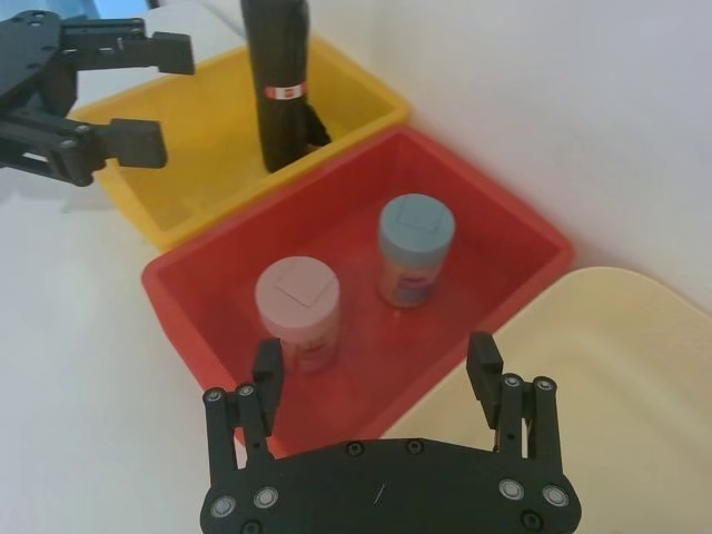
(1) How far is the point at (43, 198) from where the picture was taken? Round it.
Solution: 39 cm
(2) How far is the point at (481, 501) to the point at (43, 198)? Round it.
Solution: 44 cm
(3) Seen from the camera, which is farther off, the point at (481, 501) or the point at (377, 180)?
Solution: the point at (377, 180)
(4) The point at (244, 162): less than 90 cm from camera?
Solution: yes
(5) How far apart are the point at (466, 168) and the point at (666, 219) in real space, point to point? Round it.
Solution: 14 cm
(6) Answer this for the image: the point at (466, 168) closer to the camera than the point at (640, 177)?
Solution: no
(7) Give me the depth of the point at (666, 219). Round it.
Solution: 26 cm
